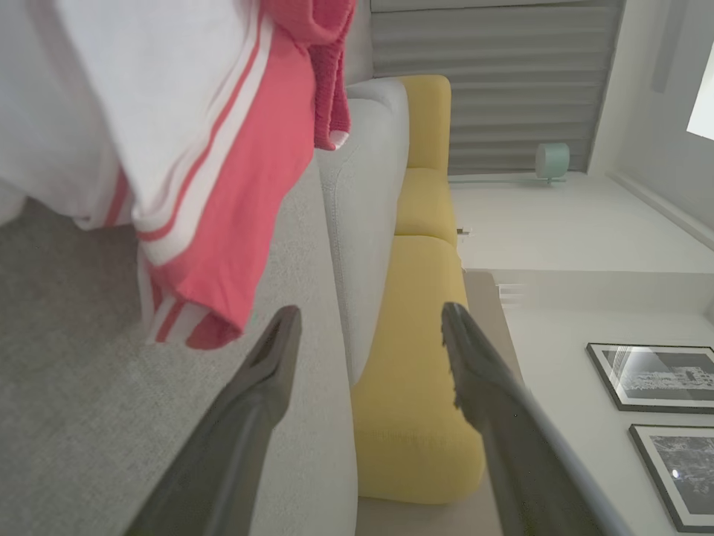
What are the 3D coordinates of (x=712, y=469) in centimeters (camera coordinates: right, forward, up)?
(133.2, 121.7, -75.2)

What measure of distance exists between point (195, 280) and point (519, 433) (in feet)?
0.319

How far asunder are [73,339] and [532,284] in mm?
2257

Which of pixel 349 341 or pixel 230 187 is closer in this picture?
pixel 230 187

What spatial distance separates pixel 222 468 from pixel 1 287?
3.47 inches

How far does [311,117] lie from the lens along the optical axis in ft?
0.696

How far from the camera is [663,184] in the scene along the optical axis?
2.818 meters

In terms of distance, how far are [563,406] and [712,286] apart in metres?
1.285

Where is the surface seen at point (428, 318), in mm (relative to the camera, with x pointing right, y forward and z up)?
(240, 1218, -170)

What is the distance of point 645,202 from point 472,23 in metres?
2.096

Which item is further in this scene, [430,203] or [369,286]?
[430,203]

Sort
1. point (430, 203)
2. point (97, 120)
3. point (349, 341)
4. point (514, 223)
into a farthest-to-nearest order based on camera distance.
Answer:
point (514, 223)
point (430, 203)
point (349, 341)
point (97, 120)

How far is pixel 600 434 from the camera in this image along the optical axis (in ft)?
4.617

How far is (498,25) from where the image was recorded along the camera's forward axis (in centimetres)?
312.1

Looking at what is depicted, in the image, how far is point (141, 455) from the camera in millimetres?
145

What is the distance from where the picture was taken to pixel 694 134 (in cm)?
251.9

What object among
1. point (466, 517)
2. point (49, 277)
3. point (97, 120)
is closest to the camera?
point (97, 120)

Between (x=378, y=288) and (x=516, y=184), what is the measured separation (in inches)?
112.32

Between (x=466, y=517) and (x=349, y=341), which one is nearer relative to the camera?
(x=349, y=341)

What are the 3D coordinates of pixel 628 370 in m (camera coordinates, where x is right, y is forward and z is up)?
(1.317, 1.673, -0.496)

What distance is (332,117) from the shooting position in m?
0.257

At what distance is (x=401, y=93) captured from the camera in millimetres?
2225

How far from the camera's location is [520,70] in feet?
10.695
